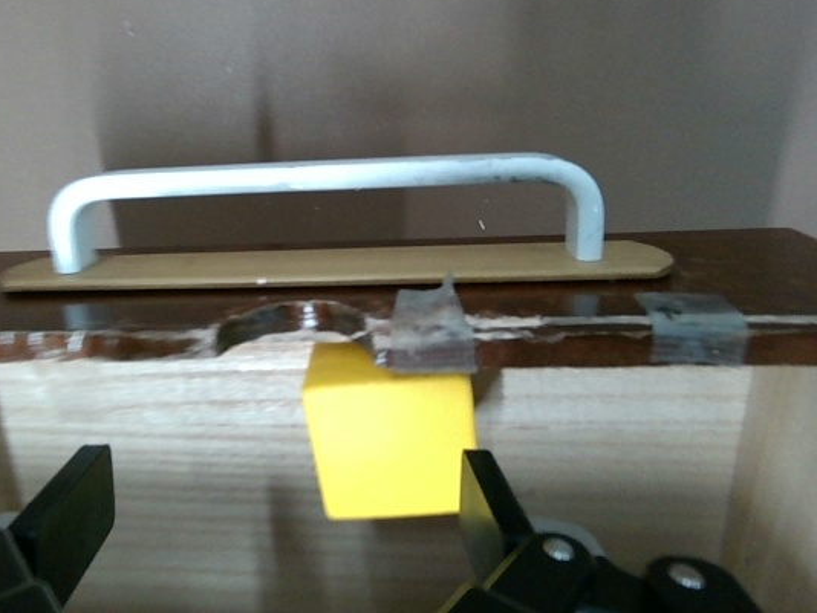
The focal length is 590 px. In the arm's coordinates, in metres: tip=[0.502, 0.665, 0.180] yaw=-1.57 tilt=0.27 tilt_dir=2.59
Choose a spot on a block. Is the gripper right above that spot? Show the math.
Block: pixel (387, 430)
Going straight down, the gripper lands at: (306, 414)
Error right in the image ≈ 0.025 m
Error up in the image ≈ -0.004 m
Image right, in the arm's axes = (cos(yaw), sin(yaw)) = (cos(-1.57), sin(-1.57)) = (0.001, -1.000)
Image up, in the arm's axes = (-sin(yaw), cos(yaw)) = (1.000, 0.001)
Move = error right × image right + error up × image up = 0.025 × (0.001, -1.000) + (-0.004) × (1.000, 0.001) = (-0.004, -0.025) m
New position = tip + move = (0.502, 0.665) + (-0.004, -0.025) = (0.498, 0.640) m
Distance to move = √((-0.004)² + (-0.025)²) = 0.025 m
Lined up (within 0.02 m)? 0.025 ≥ 0.02, so no
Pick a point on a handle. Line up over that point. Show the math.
Handle: pixel (328, 175)
Going straight down, the gripper lands at: (306, 414)
Error right in the image ≈ 0.006 m
Error up in the image ≈ 0.074 m
Image right, in the arm's axes = (cos(yaw), sin(yaw)) = (cos(-1.57), sin(-1.57)) = (0.001, -1.000)
Image up, in the arm's axes = (-sin(yaw), cos(yaw)) = (1.000, 0.001)
Move = error right × image right + error up × image up = 0.006 × (0.001, -1.000) + 0.074 × (1.000, 0.001) = (0.074, -0.006) m
New position = tip + move = (0.502, 0.665) + (0.074, -0.006) = (0.576, 0.659) m
Distance to move = √(0.074² + (-0.006)²) = 0.074 m
Lined up to begin with (within 0.02 m)? 0.074 ≥ 0.02, so no
